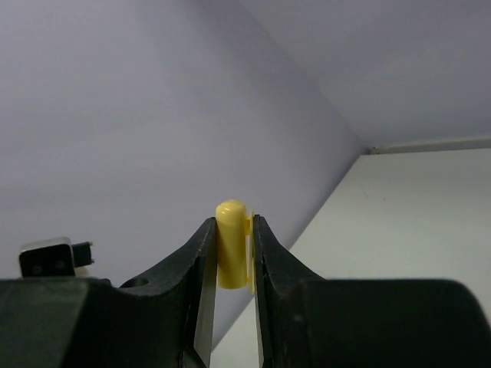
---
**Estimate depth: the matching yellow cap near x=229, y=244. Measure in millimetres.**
109

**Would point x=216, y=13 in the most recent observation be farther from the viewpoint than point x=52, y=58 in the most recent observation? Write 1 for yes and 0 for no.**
1

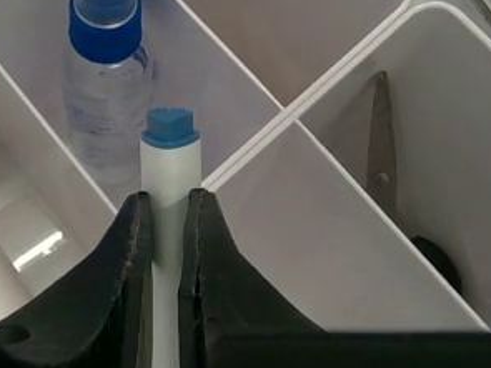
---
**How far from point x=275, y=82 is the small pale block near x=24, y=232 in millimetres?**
114

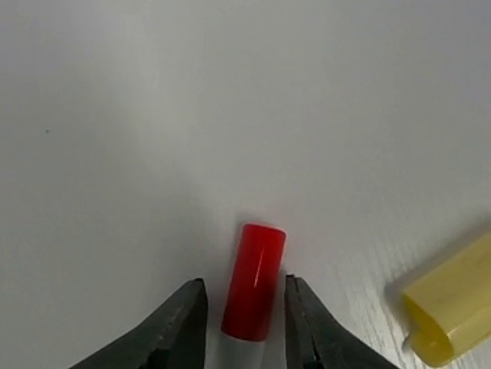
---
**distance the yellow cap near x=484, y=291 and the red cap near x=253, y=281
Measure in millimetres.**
59

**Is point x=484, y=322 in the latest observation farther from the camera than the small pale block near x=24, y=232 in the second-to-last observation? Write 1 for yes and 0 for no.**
0

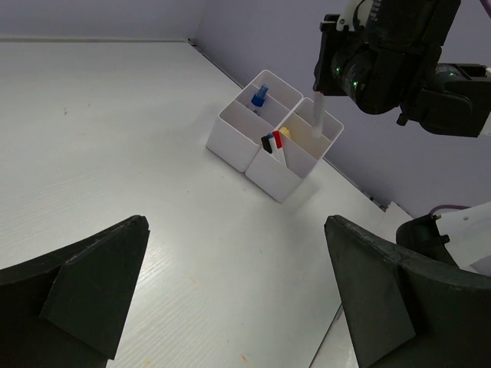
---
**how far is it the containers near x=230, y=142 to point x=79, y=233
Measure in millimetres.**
275

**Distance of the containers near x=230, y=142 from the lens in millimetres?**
520

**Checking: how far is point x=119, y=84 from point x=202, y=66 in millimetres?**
272

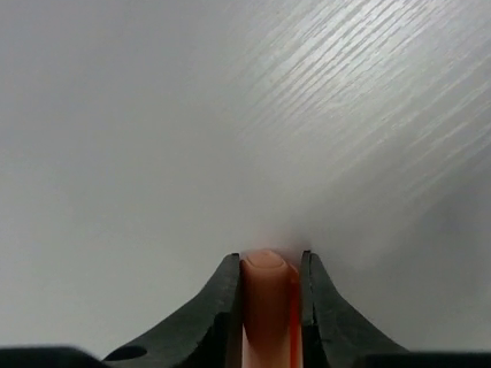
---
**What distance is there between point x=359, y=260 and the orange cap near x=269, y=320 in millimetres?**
35

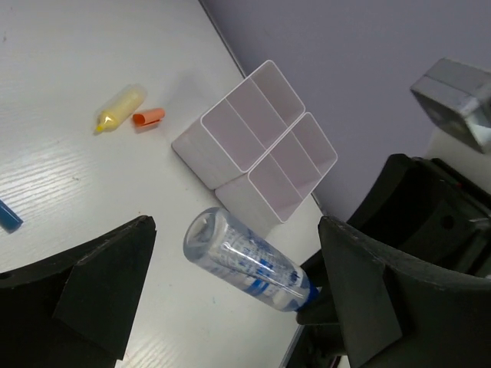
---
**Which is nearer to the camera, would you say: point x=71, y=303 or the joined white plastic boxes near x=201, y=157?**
point x=71, y=303

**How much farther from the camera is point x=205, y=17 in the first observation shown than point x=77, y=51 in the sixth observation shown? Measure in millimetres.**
326

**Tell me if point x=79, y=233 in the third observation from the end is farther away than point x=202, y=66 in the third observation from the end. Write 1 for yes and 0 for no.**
0

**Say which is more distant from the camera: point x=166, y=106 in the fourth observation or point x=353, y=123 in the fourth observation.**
point x=353, y=123 in the fourth observation

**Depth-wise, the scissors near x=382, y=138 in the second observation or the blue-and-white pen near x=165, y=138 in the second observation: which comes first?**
blue-and-white pen

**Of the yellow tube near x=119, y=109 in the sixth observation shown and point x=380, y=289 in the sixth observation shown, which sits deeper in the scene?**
yellow tube near x=119, y=109 in the sixth observation shown

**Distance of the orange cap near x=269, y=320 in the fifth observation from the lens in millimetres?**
131

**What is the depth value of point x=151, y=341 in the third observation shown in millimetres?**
97

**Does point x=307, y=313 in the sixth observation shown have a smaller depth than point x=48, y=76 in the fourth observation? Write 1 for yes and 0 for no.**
1

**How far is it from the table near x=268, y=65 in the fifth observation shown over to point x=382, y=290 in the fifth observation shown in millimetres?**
79

